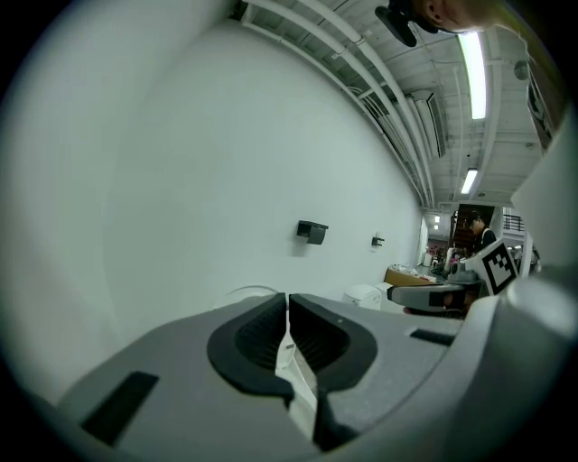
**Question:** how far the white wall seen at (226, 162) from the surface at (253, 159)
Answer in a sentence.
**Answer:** Between the white wall seen at (226, 162) and the surface at (253, 159), the distance is 14.6 centimeters.

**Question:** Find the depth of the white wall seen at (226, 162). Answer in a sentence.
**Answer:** From where the picture was taken, the white wall seen at (226, 162) is about 59.7 centimeters away.

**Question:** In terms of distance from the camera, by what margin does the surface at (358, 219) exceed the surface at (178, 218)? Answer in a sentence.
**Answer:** How much farther the surface at (358, 219) is than the surface at (178, 218) from the camera: 75.2 centimeters.

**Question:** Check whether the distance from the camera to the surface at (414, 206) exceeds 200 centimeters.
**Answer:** yes

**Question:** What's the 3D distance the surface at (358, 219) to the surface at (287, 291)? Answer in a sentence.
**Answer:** distance from the surface at (358, 219) to the surface at (287, 291) is roughly 94.6 centimeters

